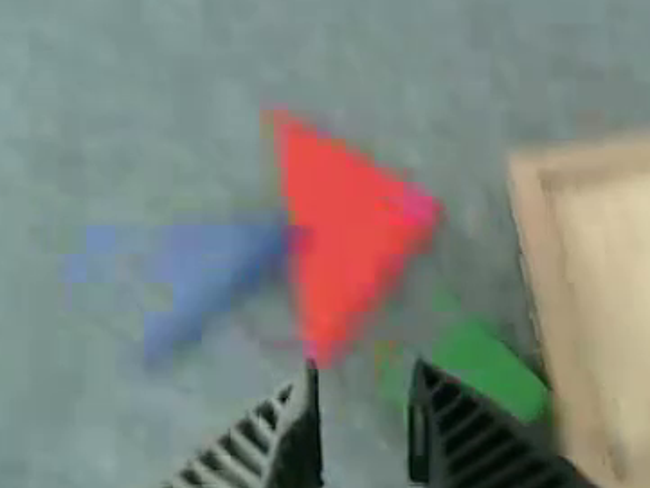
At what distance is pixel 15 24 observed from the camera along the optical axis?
302 millimetres

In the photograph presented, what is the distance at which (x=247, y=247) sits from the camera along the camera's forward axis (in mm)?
243

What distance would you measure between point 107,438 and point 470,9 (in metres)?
0.179

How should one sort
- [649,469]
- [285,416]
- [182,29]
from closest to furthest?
[285,416]
[649,469]
[182,29]

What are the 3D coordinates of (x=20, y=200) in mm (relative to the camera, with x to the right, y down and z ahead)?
(-96, -13, 270)

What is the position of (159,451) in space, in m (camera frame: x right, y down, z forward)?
(-0.044, 0.056, 0.222)

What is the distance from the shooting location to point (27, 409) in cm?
23.6

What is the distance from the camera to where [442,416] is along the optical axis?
11.8 cm

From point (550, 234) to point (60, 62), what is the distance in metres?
0.177

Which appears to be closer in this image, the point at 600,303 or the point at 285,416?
the point at 285,416

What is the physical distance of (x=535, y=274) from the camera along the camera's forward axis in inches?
9.09

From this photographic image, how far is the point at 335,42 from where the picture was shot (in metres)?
0.284

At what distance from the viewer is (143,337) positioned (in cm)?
23.5

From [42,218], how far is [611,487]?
0.616ft

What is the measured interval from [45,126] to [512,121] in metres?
0.154

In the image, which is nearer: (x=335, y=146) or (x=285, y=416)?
(x=285, y=416)

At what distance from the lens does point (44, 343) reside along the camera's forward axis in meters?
0.244

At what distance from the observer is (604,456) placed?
0.689 ft

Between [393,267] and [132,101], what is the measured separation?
4.37 inches

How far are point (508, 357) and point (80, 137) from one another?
0.158 m

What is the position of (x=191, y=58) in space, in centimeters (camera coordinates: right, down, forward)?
(-4.5, -6.4, 29.0)

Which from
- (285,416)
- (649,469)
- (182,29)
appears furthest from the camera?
(182,29)
